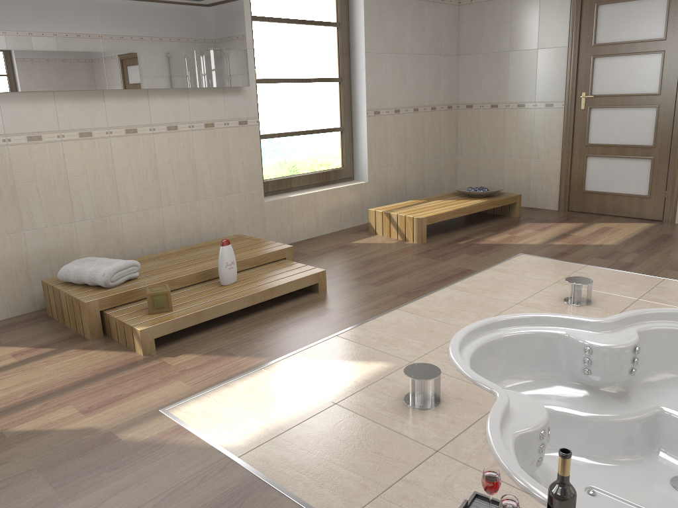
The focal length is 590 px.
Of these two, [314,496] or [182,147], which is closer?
[314,496]

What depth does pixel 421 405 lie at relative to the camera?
2.35 meters

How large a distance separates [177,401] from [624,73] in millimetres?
4826

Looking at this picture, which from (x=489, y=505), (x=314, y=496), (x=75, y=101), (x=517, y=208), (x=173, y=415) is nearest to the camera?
(x=489, y=505)

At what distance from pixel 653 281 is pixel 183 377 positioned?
9.56 feet

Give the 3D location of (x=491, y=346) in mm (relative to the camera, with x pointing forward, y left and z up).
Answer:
(3096, -805, -487)

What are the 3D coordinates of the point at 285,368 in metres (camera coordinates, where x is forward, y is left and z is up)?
(2.72, 0.25, -0.53)

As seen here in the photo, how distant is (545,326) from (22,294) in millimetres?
3055

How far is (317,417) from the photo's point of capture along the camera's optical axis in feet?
7.54

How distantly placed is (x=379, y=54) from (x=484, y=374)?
3.44 meters

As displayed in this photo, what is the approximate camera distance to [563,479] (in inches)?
59.3

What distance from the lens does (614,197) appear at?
553cm

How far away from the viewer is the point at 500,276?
12.9 ft

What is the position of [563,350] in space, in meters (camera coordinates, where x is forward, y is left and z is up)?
(3.14, -1.20, -0.52)

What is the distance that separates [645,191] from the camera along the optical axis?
17.5ft

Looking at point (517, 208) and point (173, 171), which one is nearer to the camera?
point (173, 171)

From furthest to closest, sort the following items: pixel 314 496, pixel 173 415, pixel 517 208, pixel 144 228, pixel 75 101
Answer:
pixel 517 208 > pixel 144 228 > pixel 75 101 > pixel 173 415 > pixel 314 496

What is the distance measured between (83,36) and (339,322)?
2.27 metres

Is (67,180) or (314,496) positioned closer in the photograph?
(314,496)

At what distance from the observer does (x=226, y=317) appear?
339 centimetres

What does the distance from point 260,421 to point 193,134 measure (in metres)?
2.54

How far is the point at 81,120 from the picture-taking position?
3.63 meters

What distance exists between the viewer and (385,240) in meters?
5.01
